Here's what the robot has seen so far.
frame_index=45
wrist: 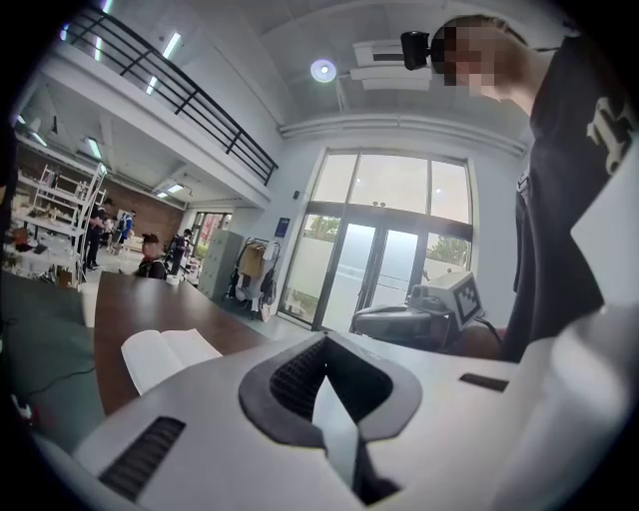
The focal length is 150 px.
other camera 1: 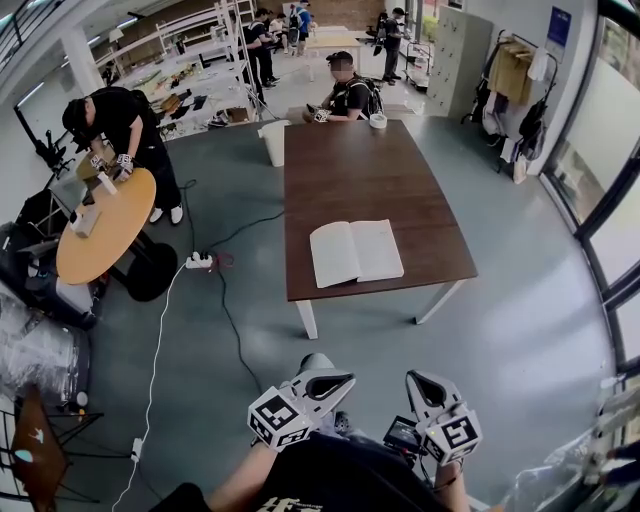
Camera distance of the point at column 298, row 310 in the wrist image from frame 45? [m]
3.12 m.
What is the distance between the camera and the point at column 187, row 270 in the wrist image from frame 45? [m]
3.59 m.
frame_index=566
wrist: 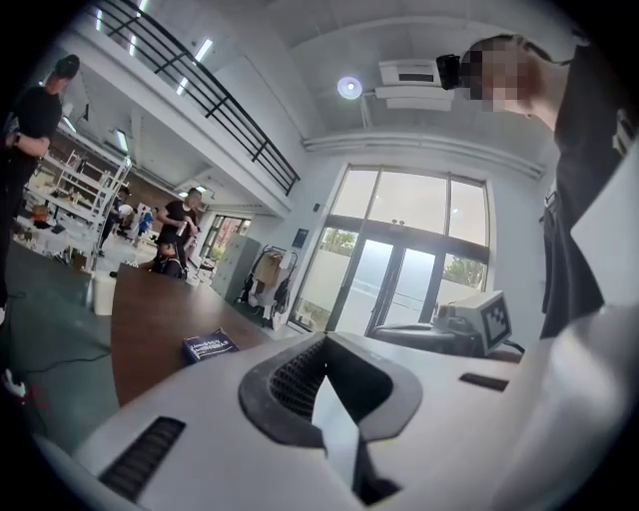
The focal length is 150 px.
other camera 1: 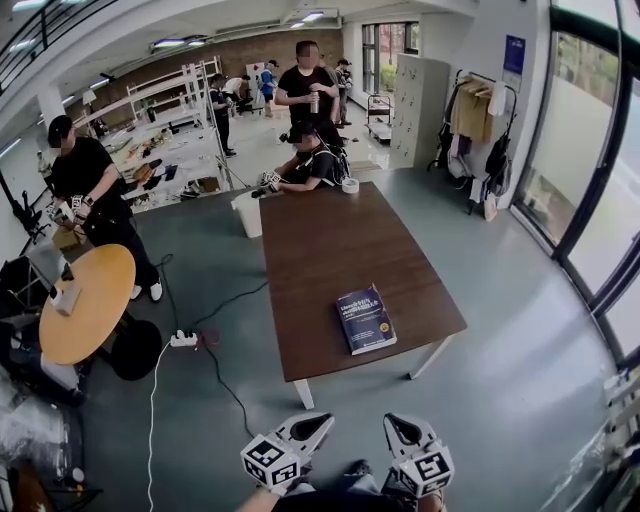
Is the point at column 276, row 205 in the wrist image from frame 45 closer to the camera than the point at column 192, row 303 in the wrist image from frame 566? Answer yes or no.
No.
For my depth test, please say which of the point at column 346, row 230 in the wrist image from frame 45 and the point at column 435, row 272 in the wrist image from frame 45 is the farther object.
The point at column 346, row 230 in the wrist image from frame 45.
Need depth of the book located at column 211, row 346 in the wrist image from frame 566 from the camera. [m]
0.46 m.
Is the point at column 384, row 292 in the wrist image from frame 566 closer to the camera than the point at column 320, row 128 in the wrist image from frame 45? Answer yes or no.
Yes.
